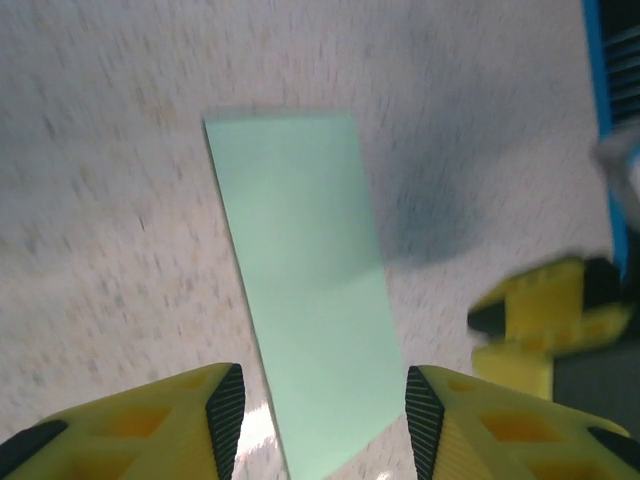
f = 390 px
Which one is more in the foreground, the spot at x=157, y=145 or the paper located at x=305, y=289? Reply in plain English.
Between the paper located at x=305, y=289 and the spot at x=157, y=145, the nearer to the camera turns out to be the spot at x=157, y=145.

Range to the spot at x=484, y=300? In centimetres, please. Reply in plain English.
Measured from the camera, the spot at x=484, y=300 is 21.4 centimetres away.

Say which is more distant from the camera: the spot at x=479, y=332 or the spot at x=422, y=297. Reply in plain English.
Comparing the spot at x=422, y=297 and the spot at x=479, y=332, the more distant object is the spot at x=422, y=297.

